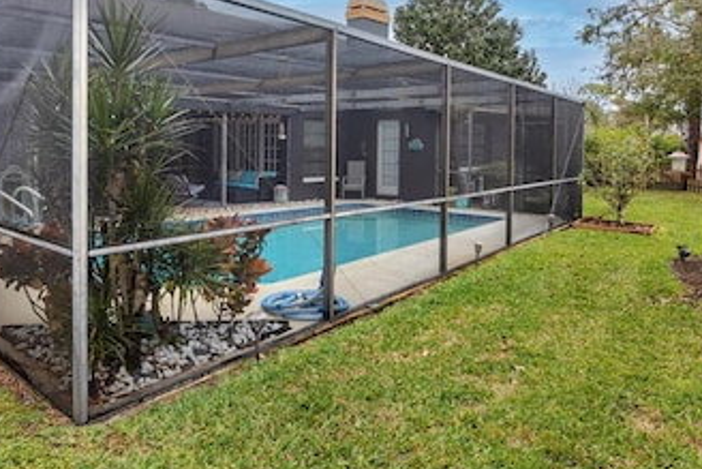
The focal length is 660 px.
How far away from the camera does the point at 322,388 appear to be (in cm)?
393

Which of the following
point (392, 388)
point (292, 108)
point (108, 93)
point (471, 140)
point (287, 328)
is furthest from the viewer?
point (471, 140)

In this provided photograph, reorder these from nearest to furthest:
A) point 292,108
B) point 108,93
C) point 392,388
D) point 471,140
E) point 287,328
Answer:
1. point 108,93
2. point 392,388
3. point 287,328
4. point 292,108
5. point 471,140

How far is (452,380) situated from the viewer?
4131mm

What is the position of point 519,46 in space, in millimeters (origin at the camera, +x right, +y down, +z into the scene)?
(6019, -6908, 24215)

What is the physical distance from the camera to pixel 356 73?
5.97 metres

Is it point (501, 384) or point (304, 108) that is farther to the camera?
point (304, 108)

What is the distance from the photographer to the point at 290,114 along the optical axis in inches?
254

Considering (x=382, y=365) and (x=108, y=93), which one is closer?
(x=108, y=93)

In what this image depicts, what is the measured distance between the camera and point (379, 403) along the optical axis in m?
3.76

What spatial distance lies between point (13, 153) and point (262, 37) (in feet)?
6.45

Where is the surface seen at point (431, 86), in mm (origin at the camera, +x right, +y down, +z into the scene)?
(808, -1539, 6820)

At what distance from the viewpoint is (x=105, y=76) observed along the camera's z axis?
3331 millimetres

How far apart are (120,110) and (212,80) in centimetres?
145

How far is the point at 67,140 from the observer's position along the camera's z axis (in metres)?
3.25

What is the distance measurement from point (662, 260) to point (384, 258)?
12.0 ft

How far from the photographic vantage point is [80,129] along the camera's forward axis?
305cm

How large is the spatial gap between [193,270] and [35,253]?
97cm

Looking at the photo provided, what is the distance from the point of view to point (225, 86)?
5375 mm

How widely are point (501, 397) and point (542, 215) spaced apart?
672 cm

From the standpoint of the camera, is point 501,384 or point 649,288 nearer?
point 501,384

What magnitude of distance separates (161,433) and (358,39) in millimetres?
3363

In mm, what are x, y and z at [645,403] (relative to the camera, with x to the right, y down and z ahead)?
(1562, 888, 3897)
